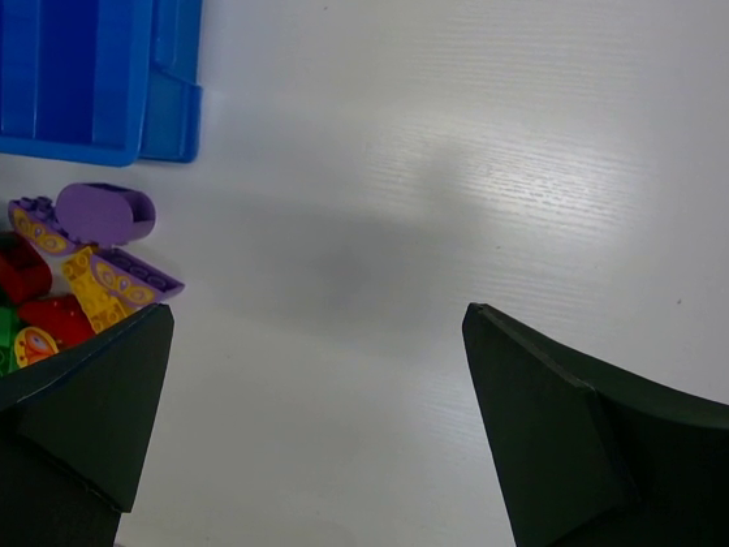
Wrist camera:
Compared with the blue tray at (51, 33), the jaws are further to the right in the image.
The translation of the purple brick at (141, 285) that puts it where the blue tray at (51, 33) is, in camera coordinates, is 0.049 m to the left, 0.168 m up and 0.029 m back.
